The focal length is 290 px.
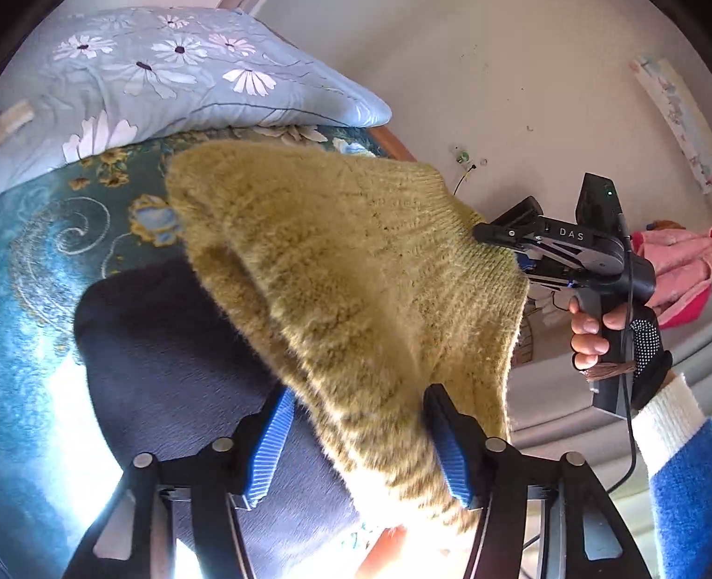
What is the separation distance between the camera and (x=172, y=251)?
0.273 metres

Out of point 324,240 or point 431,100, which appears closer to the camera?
point 324,240

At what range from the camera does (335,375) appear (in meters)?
0.093

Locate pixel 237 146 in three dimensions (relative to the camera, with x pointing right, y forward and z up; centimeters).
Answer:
(-5.3, 11.1, 6.6)

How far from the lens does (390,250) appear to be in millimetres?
166

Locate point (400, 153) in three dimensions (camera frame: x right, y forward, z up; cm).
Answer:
(14.1, 83.3, 43.5)

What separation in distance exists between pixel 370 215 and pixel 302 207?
63 mm

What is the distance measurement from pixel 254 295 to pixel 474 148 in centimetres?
176.8

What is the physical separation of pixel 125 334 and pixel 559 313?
5.941ft

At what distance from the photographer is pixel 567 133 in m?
1.083

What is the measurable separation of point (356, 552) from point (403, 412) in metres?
0.297

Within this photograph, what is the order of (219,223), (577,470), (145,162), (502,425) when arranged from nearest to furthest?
1. (577,470)
2. (219,223)
3. (502,425)
4. (145,162)

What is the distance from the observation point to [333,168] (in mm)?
160

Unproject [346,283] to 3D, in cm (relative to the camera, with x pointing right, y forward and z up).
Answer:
(-0.4, 10.8, 0.2)

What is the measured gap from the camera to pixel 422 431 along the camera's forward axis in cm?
9.9

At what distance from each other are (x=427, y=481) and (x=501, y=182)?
5.754 ft

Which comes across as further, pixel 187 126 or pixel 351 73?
pixel 351 73

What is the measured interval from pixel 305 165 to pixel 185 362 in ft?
0.369

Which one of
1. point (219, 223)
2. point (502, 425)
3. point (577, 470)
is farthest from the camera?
point (502, 425)

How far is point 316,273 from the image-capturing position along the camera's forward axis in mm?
102

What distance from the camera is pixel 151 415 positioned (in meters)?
0.094

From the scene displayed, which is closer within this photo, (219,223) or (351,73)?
(219,223)

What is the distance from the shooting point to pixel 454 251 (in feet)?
0.741
